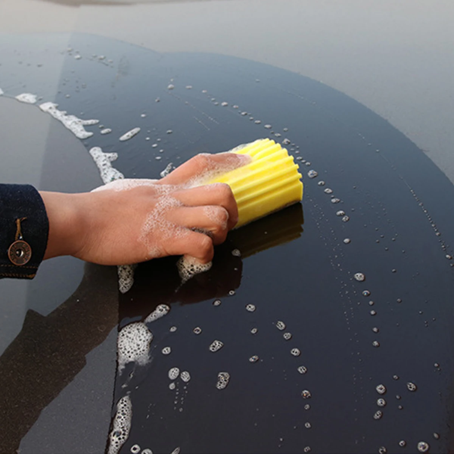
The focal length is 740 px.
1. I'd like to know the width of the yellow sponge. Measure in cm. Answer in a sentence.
I'd say 7.5 cm.
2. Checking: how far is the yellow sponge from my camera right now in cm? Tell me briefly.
67.4 cm.
